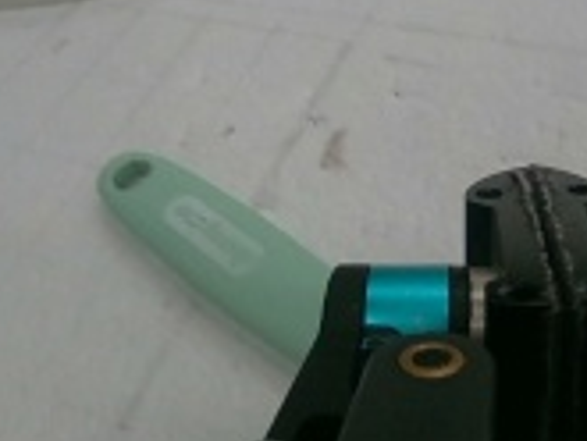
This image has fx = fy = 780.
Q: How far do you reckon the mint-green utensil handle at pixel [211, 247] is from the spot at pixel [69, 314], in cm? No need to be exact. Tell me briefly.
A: Roughly 3 cm in a straight line.
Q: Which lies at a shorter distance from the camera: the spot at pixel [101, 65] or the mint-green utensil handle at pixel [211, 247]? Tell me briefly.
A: Going with the mint-green utensil handle at pixel [211, 247].
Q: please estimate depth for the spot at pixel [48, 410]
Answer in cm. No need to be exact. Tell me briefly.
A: Depth: 14 cm.
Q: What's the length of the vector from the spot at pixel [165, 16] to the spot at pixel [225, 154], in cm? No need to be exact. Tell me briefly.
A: About 5 cm apart.
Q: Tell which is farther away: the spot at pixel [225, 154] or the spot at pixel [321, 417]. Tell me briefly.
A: The spot at pixel [225, 154], by depth.
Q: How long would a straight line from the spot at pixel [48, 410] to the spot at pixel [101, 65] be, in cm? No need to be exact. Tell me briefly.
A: Estimated: 9 cm.
